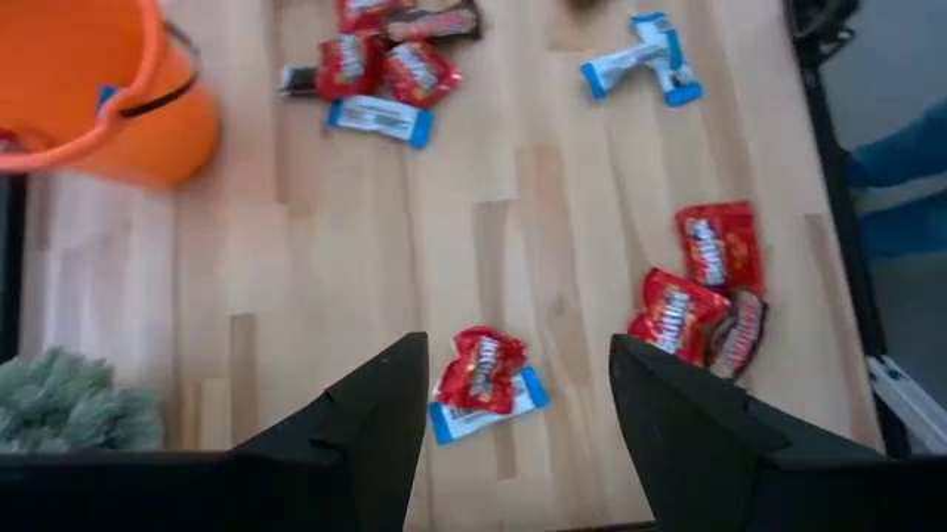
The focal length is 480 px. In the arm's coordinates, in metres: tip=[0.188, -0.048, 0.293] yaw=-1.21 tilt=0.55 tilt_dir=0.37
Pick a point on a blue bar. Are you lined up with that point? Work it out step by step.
Blue bar: at (471, 421)
Spot straight below the gripper: (494, 364)
Error right in the image ~ -0.018 m
Error up in the image ~ -0.045 m
Image right, in the arm's axes = (cos(yaw), sin(yaw)) = (cos(-1.21), sin(-1.21)) = (0.353, -0.936)
Image up, in the arm's axes = (-sin(yaw), cos(yaw)) = (0.936, 0.353)
Move = error right * image right + error up * image up = -0.018 * (0.353, -0.936) + (-0.045) * (0.936, 0.353) = (-0.048, 0.001) m
Target = tip + move = (0.188, -0.048) + (-0.048, 0.001) = (0.140, -0.047) m
Distance to move = sqrt((-0.048)**2 + 0.001**2) = 0.048 m
Lined up (within 0.02 m)? 0.048 >= 0.02, so no
